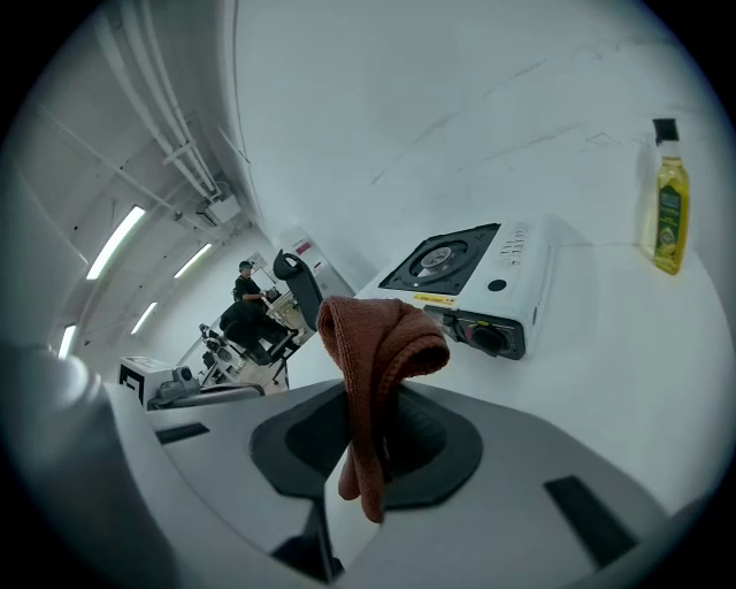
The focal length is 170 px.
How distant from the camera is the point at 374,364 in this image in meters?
0.091

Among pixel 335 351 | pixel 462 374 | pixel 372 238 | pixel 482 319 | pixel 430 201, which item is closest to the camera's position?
pixel 335 351

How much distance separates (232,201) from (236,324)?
8.186ft

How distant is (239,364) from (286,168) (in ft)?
17.056

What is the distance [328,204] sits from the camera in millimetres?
820

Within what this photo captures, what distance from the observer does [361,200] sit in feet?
2.045

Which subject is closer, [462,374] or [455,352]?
[462,374]

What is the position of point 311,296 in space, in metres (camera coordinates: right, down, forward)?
(-0.355, 0.009, 1.001)

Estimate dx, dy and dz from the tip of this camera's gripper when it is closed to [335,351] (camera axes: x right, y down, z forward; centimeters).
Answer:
(-1.5, -1.8, -0.4)

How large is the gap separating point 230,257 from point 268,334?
11.766ft

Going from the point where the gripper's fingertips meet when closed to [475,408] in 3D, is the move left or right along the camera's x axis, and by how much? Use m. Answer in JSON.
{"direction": "right", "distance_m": 0.053}

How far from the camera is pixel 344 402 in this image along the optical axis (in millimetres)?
84

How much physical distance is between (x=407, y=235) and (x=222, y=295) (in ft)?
17.405

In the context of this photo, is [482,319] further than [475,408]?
Yes

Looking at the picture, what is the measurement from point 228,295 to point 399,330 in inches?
215.85

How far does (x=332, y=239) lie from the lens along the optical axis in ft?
3.696

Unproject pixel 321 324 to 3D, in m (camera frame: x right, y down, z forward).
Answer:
(-0.031, 0.019, 0.105)

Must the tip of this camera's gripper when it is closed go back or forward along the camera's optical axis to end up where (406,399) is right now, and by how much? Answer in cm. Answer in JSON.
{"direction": "back", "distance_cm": 2.9}

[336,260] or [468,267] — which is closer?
[468,267]

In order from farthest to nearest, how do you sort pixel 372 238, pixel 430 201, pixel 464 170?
pixel 372 238 → pixel 430 201 → pixel 464 170

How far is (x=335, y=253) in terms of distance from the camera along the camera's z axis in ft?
4.221

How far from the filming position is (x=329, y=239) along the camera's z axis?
1.174m

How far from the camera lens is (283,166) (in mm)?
836

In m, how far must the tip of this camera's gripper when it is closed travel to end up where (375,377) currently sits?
0.020

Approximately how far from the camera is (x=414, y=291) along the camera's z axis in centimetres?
30.2

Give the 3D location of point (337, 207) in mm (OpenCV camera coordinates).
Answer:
(-162, -424, 786)

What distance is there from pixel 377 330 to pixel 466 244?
1.045ft
